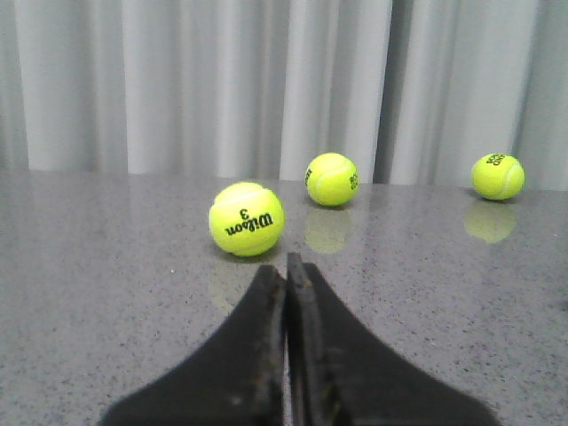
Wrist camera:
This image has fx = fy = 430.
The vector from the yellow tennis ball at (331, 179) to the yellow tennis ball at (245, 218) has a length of 18.5 centimeters.
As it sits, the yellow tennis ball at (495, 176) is 5.9 centimeters tall.
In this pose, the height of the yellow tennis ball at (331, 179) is 6.0 centimeters.
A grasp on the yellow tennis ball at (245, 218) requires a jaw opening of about 6.5 centimeters.
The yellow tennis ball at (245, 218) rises 6.4 centimeters from the table.
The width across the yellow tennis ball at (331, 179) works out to 6.5 centimeters.
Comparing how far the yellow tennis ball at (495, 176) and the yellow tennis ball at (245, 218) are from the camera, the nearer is the yellow tennis ball at (245, 218).
